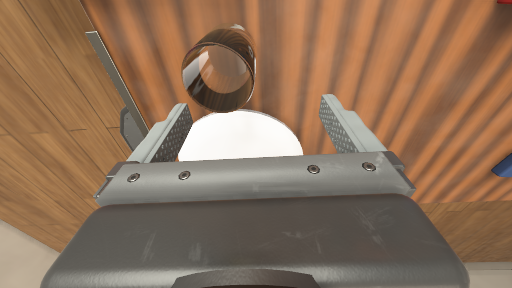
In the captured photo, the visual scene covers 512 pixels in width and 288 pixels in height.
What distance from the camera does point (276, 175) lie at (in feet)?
0.232

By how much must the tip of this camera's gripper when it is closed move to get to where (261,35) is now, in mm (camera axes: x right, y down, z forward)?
(9, -116, 91)

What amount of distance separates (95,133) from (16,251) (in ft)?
7.292

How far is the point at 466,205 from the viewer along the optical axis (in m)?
1.781

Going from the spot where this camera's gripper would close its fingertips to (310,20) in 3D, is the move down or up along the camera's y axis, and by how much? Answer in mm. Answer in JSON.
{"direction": "up", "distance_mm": 129}

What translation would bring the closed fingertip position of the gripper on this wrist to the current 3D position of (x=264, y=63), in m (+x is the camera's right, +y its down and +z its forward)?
(0.014, -0.088, 0.113)

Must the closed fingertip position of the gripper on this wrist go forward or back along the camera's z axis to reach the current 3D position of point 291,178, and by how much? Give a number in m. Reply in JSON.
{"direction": "back", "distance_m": 0.092}

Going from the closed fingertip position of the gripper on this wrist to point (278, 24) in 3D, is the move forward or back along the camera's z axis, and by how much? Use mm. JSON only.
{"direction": "forward", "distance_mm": 83}

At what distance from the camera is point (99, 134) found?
128.9cm

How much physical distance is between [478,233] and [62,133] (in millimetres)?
4086

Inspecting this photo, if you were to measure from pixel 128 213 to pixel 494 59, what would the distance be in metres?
0.460

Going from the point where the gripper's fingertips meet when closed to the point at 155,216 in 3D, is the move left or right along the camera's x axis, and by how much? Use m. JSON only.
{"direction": "left", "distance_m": 0.031}

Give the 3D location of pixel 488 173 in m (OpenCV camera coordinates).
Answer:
(0.518, 0.066, 0.417)

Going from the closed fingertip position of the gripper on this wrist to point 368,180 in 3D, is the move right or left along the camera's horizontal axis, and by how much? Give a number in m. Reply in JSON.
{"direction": "right", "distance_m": 0.041}

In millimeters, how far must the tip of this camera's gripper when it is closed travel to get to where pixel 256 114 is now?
158

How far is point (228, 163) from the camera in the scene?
78mm

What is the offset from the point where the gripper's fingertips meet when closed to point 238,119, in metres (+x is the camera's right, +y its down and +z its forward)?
(-0.028, -0.012, 0.157)

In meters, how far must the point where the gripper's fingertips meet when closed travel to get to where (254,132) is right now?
0.170

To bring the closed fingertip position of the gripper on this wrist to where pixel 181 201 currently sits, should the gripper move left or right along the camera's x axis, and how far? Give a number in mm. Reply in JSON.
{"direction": "left", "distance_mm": 25}

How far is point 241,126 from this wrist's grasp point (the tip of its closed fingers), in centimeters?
16.5
